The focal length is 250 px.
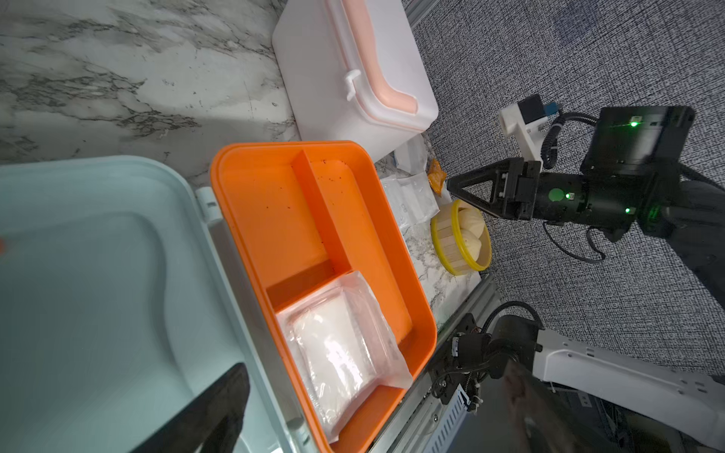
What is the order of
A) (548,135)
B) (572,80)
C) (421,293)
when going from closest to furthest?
(421,293) < (548,135) < (572,80)

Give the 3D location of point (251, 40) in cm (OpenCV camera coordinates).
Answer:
(-16.7, -25.1, 35.6)

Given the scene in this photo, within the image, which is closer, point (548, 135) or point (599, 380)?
point (548, 135)

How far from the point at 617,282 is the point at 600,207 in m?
0.45

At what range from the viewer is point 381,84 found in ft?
0.91

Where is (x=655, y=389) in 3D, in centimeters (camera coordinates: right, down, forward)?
(35.7, 18.6, 31.5)

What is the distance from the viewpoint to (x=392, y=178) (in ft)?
1.58

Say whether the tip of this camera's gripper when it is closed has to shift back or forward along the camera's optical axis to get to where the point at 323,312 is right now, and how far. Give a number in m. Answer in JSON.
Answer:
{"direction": "forward", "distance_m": 0.103}

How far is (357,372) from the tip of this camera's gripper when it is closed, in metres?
0.13

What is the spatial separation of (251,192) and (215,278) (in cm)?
6.7

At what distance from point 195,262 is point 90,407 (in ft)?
0.25

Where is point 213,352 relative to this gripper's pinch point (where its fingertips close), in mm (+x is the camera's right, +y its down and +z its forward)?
(-91, 16, 51)

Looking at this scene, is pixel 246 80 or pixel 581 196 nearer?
pixel 581 196

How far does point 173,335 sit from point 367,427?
0.14 m

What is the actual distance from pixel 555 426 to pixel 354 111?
293 mm

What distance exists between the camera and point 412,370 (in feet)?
0.75

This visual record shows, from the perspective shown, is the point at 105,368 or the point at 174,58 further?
the point at 174,58

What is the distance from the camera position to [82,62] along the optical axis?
22.1cm

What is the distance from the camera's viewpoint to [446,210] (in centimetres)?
55.7

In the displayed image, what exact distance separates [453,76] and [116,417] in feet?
2.73

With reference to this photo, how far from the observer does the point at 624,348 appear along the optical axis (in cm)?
58.6

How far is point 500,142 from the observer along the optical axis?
66.3 cm

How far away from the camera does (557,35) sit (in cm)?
54.9

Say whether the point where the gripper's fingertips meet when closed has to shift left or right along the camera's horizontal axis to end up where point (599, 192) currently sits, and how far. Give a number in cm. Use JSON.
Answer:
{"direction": "right", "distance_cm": 24.1}

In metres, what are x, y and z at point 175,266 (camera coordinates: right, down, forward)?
(-0.112, 0.019, 0.146)

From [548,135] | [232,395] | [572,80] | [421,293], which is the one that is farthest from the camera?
[572,80]

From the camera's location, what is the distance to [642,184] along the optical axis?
251 millimetres
